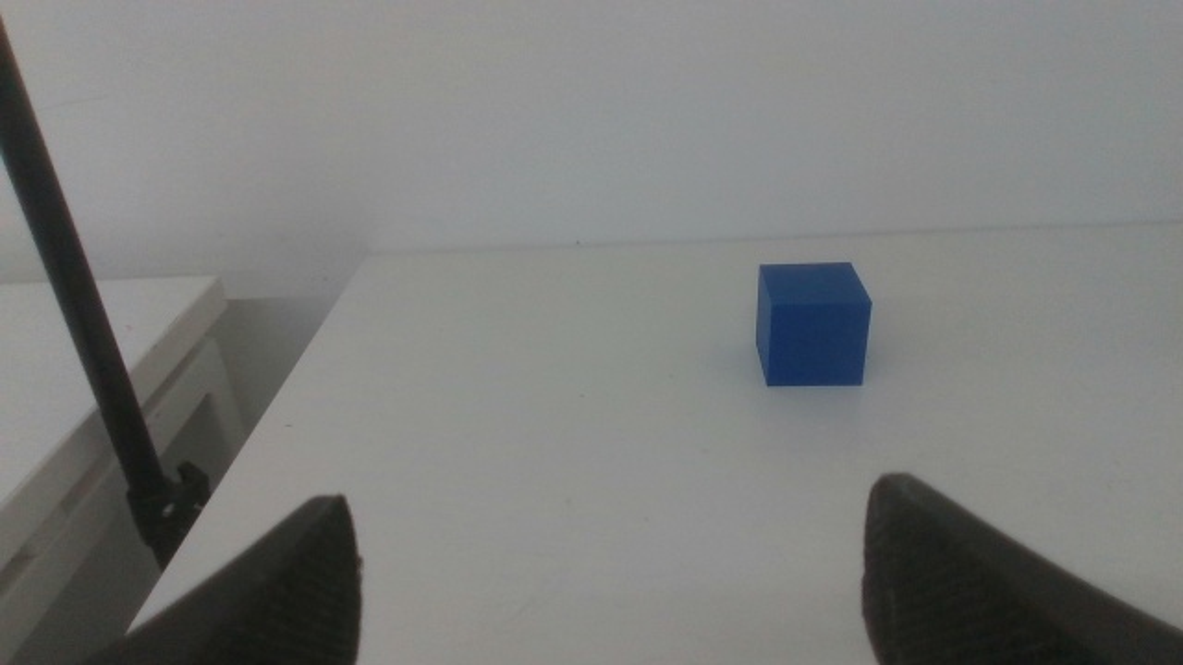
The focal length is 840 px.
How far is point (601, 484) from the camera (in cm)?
39.6
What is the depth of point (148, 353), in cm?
53.4
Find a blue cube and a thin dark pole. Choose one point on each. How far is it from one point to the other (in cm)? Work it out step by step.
Blue cube: at (812, 324), depth ≈ 44.3 cm
Thin dark pole: at (84, 303), depth ≈ 41.8 cm
Gap across the image ≈ 36.9 cm
Depth gap = 44.3 - 41.8 = 2.5 cm
Total distance = sqrt(gap across the image^2 + depth gap^2) = sqrt(36.9^2 + 2.5^2) = 37.0 cm
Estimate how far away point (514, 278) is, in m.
0.613
